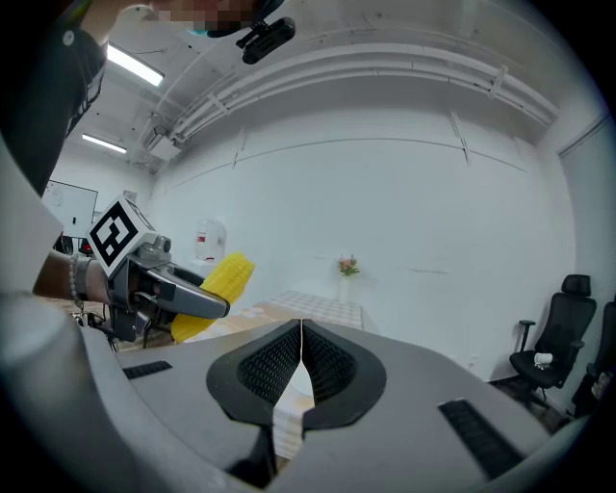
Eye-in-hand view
The distance from the camera to the corn cob near (x=214, y=290) is 15.6cm.
As the crow flies, point (x=190, y=228) to the corn cob near (x=214, y=290) is 230.2cm.
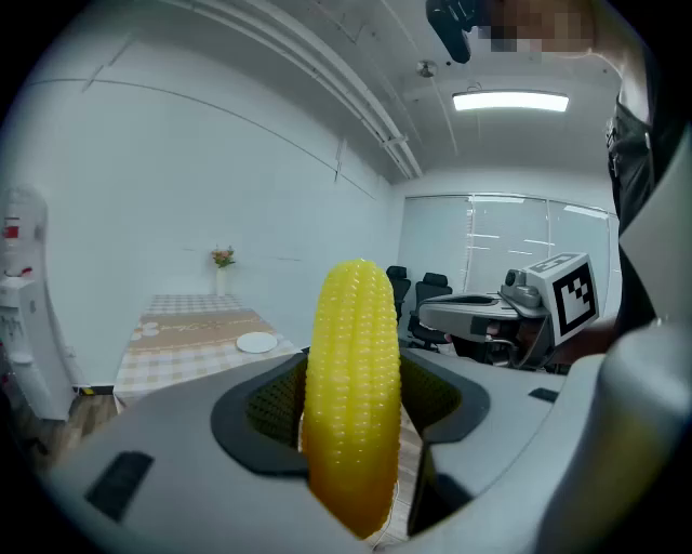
The distance from the camera to point (x=429, y=186) is 218.0cm.
As the crow flies, the corn cob near (x=351, y=395) to the plate near (x=257, y=343) is 60.6cm.
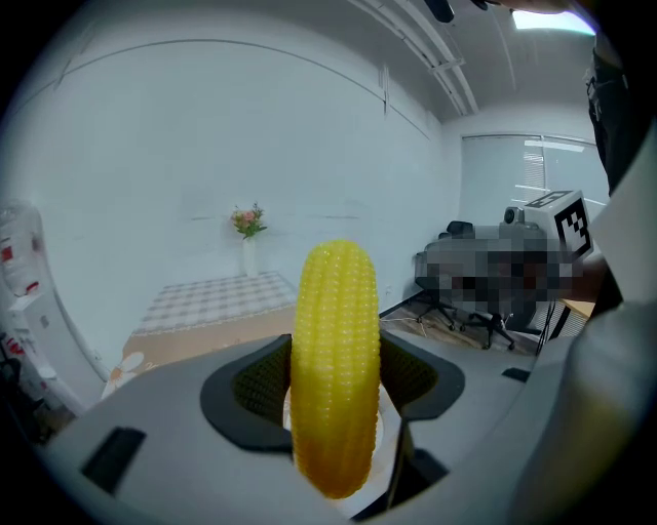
The distance from the camera to point (x=441, y=231) is 189.3cm.
As the crow flies, point (x=441, y=231) to the corn cob near (x=334, y=368) is 246.9cm.
